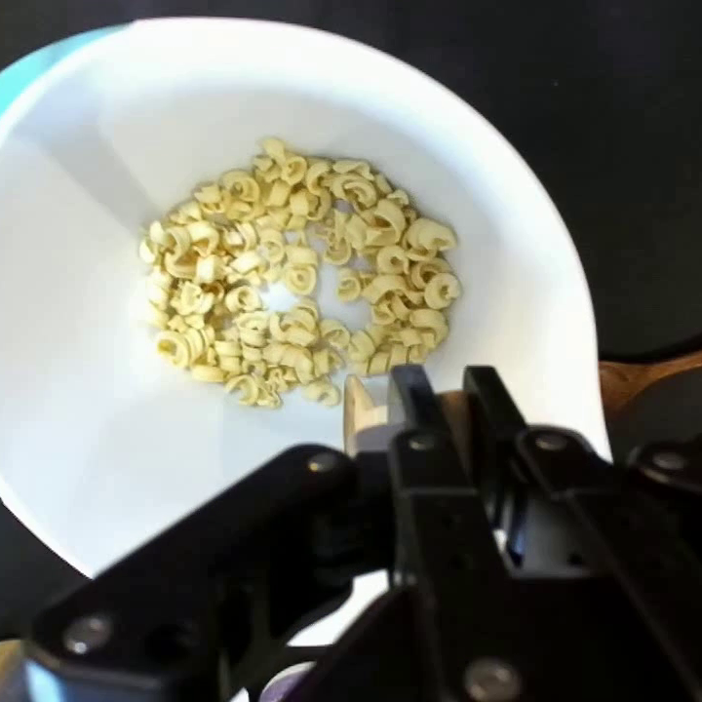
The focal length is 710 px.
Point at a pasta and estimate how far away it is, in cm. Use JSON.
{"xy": [227, 245], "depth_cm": 43.1}
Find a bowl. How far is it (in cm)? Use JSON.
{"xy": [141, 105], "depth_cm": 33.5}
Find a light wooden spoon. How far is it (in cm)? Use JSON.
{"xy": [626, 378], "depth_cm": 42.6}
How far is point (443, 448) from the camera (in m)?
0.122
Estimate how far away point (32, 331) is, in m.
0.367
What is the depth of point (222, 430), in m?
0.445
